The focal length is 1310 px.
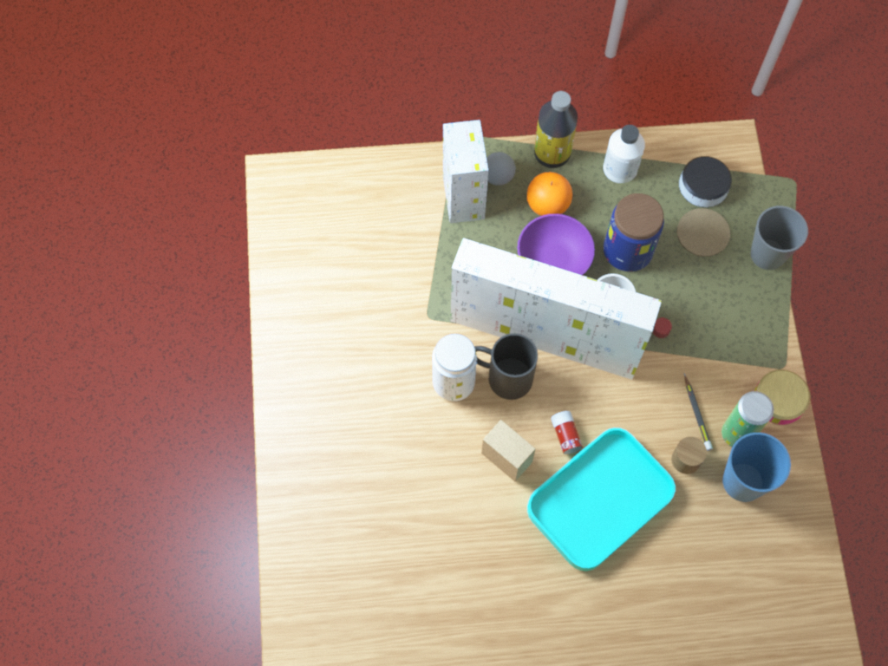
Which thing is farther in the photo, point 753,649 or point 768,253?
point 768,253

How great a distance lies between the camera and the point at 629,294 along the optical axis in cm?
194.4

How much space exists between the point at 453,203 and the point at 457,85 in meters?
1.194

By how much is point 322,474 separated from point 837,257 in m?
1.593

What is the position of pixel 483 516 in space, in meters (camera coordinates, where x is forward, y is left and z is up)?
(2.035, -0.062, -0.286)

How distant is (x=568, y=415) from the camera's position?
6.776 feet

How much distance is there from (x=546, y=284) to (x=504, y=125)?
136.0 cm

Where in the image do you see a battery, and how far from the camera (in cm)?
(566, 433), 205.3 cm

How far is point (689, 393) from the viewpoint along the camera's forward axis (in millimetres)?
2103

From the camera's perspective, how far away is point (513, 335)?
2033 millimetres

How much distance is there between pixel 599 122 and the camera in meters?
3.241

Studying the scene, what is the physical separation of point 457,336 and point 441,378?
0.073 m

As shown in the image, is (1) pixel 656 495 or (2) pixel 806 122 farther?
(2) pixel 806 122

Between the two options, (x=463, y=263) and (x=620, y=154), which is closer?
(x=463, y=263)

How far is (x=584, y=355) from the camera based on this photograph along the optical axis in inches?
82.43

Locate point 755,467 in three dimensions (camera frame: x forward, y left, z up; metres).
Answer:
(2.060, -0.492, -0.213)

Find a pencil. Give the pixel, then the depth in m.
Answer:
(697, 414), 2.089 m

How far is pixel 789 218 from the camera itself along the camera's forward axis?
7.042 feet

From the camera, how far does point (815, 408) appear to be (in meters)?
2.967
